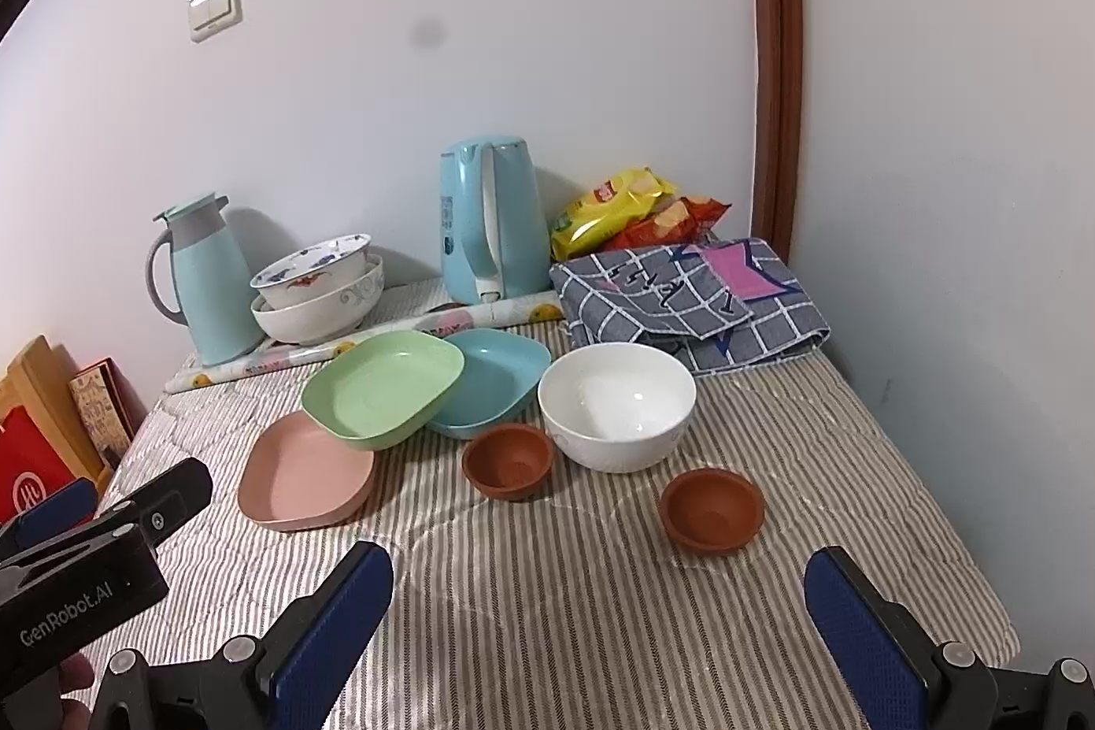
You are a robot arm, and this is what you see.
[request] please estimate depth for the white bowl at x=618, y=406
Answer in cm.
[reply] Maybe 41.6 centimeters.
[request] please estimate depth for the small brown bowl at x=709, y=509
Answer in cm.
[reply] Maybe 34.3 centimeters.
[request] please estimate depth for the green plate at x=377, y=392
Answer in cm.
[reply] Maybe 42.7 centimeters.
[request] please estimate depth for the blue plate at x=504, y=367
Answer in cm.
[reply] Maybe 49.2 centimeters.
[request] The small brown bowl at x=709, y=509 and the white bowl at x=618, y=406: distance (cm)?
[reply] That's roughly 12.3 centimeters.
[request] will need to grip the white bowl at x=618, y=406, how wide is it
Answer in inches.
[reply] It measures about 4.6 inches.
